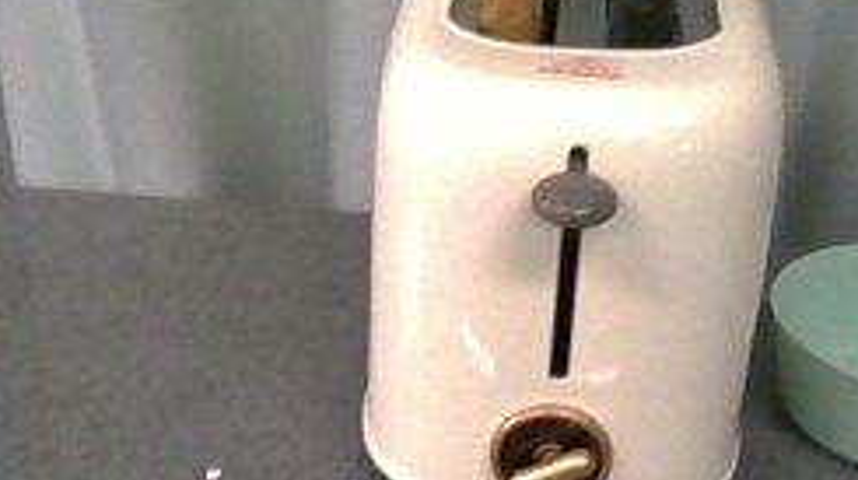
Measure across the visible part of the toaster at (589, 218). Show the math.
Physical span ≈ 12.0 cm
Opposite edges: (377, 199), (768, 235)
Span in the image = √((768 - 377)² + (235 - 199)²) = 393 px
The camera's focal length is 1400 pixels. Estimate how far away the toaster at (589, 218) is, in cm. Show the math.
Depth = focal length × physical span / span in the image = 1400 × 12.0 / 393 = 42.7 cm
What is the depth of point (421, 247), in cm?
43.3
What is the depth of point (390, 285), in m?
0.456
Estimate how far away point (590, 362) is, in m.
0.436
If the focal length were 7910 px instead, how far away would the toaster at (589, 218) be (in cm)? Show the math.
Depth = focal length × physical span / span in the image = 7910 × 12.0 / 393 = 241.5 cm
